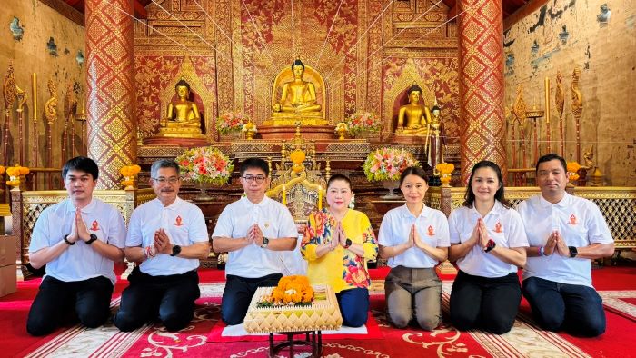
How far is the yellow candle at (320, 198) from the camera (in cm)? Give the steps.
Edges: (320, 186), (319, 210)
True size ≈ 22.0 cm
Apparent size = √((320 − 319)² + (210 − 186)²) = 24 px
Focal length ≈ 550 px
Depth = focal length × true size / apparent size = 550 × 22.0 / 24 = 504.2 cm
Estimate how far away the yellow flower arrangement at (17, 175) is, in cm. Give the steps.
Edges: (5, 171), (29, 171)
True size ≈ 24.6 cm
Apparent size = 29 − 5 = 24 px
Depth = focal length × true size / apparent size = 550 × 24.6 / 24 = 563.8 cm
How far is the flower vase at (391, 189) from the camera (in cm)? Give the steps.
Edges: (390, 179), (390, 199)
True size ≈ 24.7 cm
Apparent size = 199 − 179 = 20 px
Depth = focal length × true size / apparent size = 550 × 24.7 / 20 = 679.2 cm
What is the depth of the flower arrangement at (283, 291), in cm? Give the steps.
Edges: (258, 303), (314, 299)
True size ≈ 29.6 cm
Apparent size = √((314 − 258)² + (303 − 299)²) = 56 px
Depth = focal length × true size / apparent size = 550 × 29.6 / 56 = 290.7 cm
